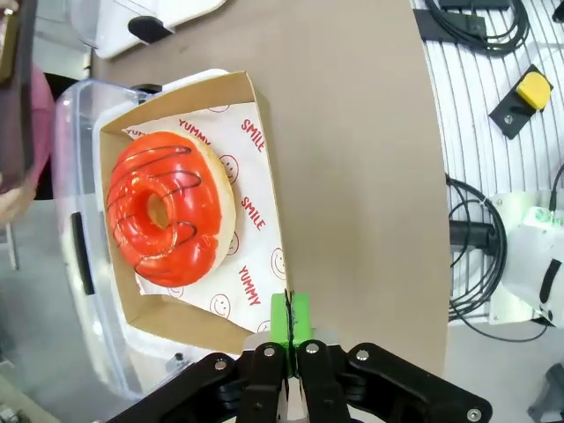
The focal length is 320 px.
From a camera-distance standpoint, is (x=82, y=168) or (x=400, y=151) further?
(x=400, y=151)

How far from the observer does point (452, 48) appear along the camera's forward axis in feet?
1.497

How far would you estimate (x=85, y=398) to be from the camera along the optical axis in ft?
6.610

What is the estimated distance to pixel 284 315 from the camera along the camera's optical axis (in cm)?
12.6

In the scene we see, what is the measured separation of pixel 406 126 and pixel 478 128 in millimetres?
208

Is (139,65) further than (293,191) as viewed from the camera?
Yes

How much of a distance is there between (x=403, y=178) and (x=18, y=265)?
301.8 cm

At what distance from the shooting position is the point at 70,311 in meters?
1.909

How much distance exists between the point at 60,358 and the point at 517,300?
2.968 m

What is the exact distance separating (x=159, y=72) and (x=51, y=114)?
0.680ft

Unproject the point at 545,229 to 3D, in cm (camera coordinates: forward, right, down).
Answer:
(36.0, 39.3, 2.0)

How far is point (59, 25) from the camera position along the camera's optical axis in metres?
1.519

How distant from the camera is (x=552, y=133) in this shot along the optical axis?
1.359 ft

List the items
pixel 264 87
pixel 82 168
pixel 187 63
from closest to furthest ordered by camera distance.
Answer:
pixel 82 168
pixel 264 87
pixel 187 63

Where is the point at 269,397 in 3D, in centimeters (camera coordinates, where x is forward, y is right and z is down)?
(7.8, -0.3, 5.0)

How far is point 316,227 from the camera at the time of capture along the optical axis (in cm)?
42.1

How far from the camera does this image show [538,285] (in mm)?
314
